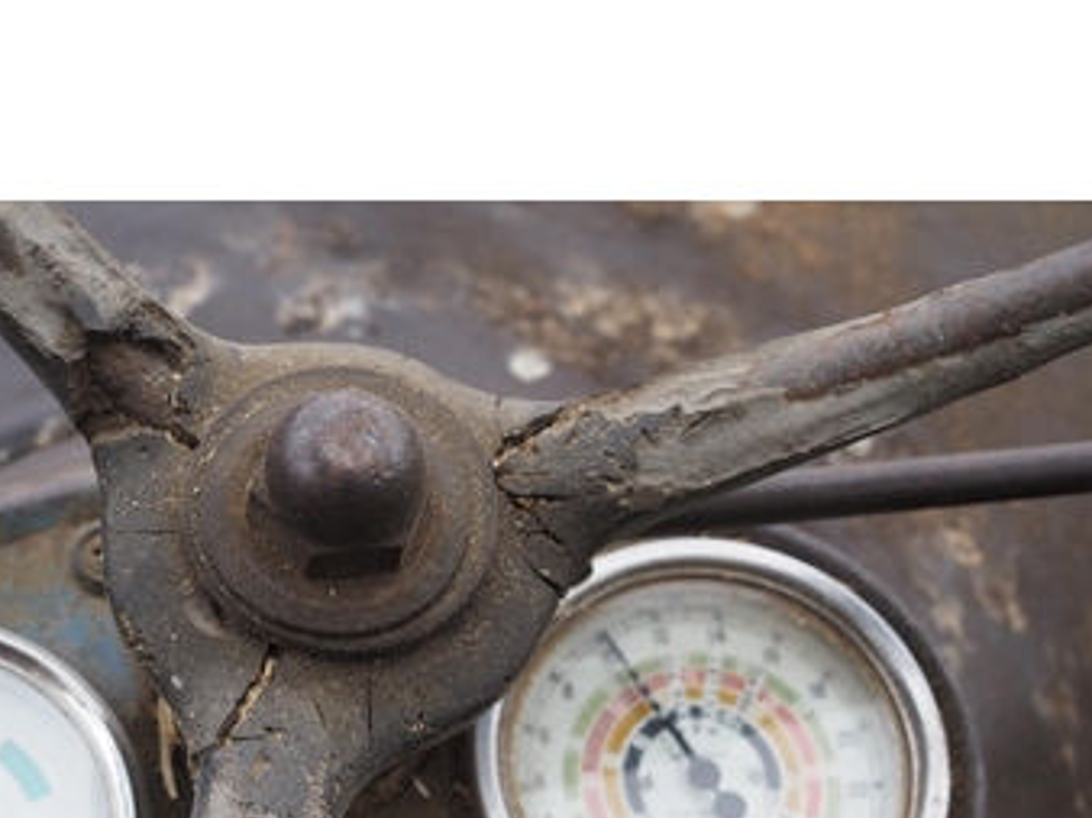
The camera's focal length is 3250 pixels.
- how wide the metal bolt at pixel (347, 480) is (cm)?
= 3.1
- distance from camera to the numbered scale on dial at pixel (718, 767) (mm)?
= 737
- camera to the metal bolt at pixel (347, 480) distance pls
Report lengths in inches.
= 25.0
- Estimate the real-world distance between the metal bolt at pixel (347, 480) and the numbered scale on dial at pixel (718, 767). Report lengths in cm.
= 14.2
